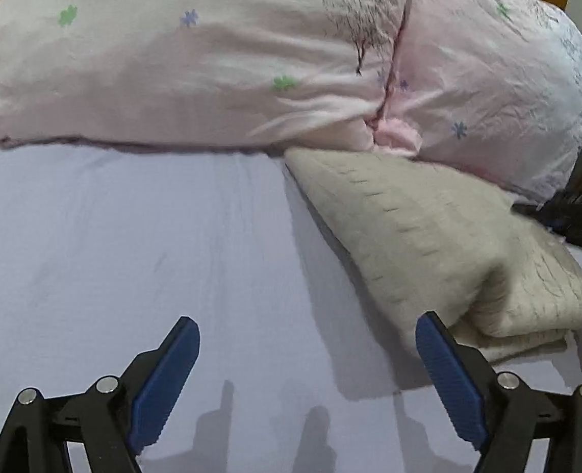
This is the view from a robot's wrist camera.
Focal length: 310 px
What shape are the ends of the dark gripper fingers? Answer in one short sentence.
The ends of the gripper fingers are rounded.
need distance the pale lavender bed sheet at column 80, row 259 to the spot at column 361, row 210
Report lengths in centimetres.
20.1
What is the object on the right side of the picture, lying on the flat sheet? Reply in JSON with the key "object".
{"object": "folded beige cloth"}
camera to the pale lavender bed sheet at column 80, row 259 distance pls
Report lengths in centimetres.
18.7
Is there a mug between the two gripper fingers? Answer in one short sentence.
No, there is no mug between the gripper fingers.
